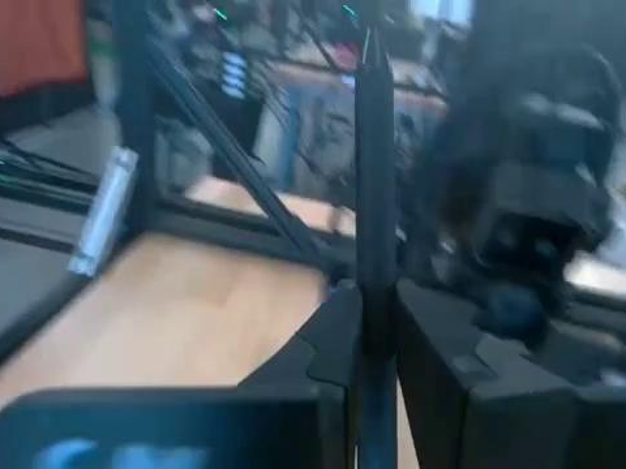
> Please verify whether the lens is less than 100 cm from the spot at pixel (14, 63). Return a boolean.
false
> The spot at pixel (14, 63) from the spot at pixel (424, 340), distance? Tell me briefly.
That's roughly 273.0 cm.
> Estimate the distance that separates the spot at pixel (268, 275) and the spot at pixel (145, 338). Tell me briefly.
The distance is about 15.8 cm.
